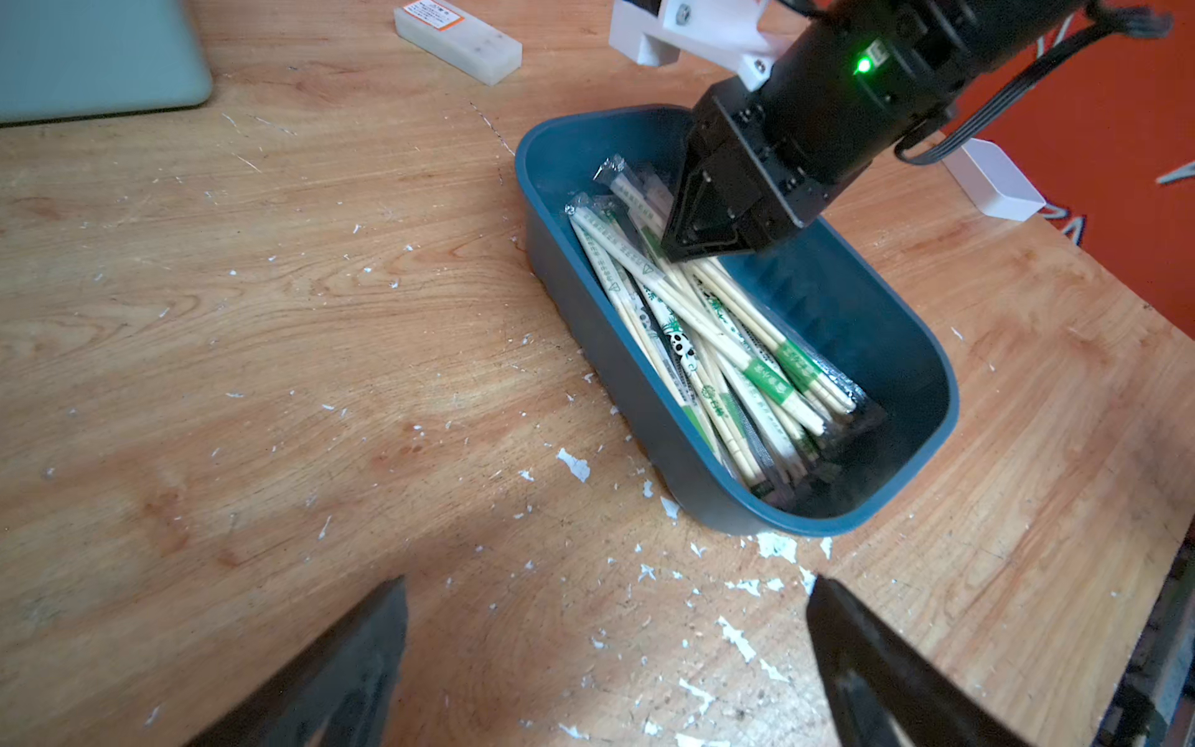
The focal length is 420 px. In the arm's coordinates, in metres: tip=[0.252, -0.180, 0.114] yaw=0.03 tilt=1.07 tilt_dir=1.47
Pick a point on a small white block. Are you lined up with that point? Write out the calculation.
Small white block: pixel (467, 35)
Going straight down, the gripper lands at: (551, 626)
Offset right in the picture: about -0.100 m
Offset up in the picture: about 0.402 m
Picture right, in the arm's axes = (cos(yaw), sin(yaw)) = (cos(0.03), sin(0.03)) = (1.000, 0.030)
Picture up, in the arm's axes = (-sin(yaw), cos(yaw)) = (-0.030, 1.000)
Move = offset right * picture right + offset up * picture up = -0.100 * (1.000, 0.030) + 0.402 * (-0.030, 1.000) = (-0.112, 0.399) m
Target = tip + move = (0.252, -0.180) + (-0.112, 0.399) = (0.140, 0.219) m
Distance to move = sqrt((-0.112)^2 + 0.399^2) = 0.414 m
Lined up (within 0.02 m)? 0.414 >= 0.02, so no
